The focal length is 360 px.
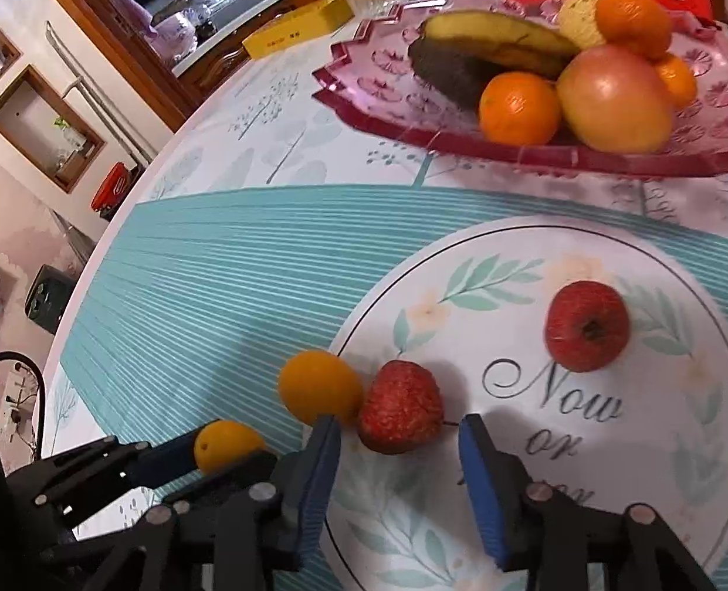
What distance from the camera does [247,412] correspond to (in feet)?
0.571

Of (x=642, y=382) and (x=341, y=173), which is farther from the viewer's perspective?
(x=341, y=173)

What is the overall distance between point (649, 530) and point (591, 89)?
0.173 m

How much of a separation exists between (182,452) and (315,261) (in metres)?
0.124

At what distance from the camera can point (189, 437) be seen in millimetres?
145

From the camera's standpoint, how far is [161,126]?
3.755ft

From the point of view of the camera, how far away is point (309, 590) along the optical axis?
0.384 ft

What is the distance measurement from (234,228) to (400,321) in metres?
0.162

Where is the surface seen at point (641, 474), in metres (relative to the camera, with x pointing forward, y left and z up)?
(0.091, -0.102, -0.065)

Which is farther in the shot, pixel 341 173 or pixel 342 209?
pixel 341 173

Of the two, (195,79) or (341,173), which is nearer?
(341,173)

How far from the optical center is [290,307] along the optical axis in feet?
0.639

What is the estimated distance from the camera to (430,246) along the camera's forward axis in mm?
177

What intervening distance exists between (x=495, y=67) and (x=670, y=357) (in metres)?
0.172

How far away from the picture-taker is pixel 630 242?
0.135m

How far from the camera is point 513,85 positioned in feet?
0.469

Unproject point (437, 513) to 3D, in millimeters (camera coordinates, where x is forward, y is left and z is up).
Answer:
(117, -27, -83)

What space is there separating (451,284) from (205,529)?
0.139 metres

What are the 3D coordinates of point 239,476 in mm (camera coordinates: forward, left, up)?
(124, 51, -70)

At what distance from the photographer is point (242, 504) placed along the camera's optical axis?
0.228 feet

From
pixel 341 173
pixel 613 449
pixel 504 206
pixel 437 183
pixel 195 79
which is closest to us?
pixel 613 449

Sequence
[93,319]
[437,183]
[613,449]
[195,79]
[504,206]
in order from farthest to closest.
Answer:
[195,79], [93,319], [437,183], [504,206], [613,449]

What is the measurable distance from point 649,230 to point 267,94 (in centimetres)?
42.5
